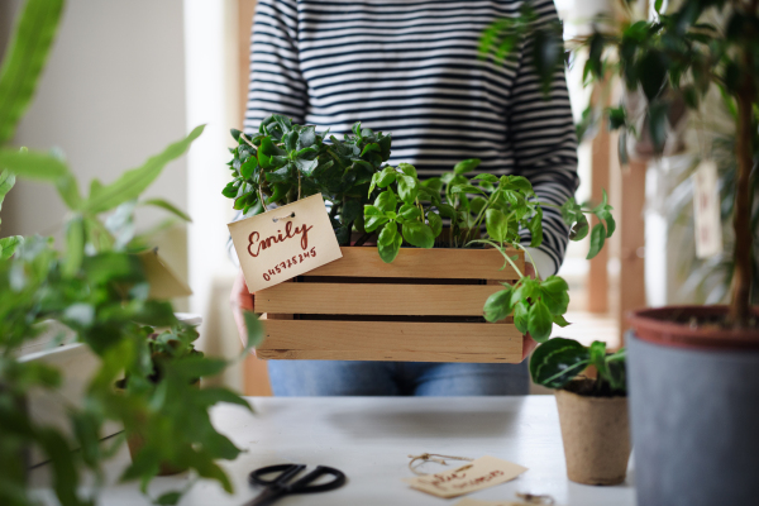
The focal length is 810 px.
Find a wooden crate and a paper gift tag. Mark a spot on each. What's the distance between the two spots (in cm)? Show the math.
Wooden crate: at (392, 310), depth ≈ 86.8 cm
Paper gift tag: at (468, 477), depth ≈ 74.7 cm
Offset in the image plane ≈ 16.1 cm
Depth offset = 86.8 − 74.7 = 12.1 cm
Straight-line distance = √(offset in the image plane² + depth offset²) = √(16.1² + 12.1²) = 20.1 cm
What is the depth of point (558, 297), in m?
0.783
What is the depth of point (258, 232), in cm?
86.1
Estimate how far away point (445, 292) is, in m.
0.868
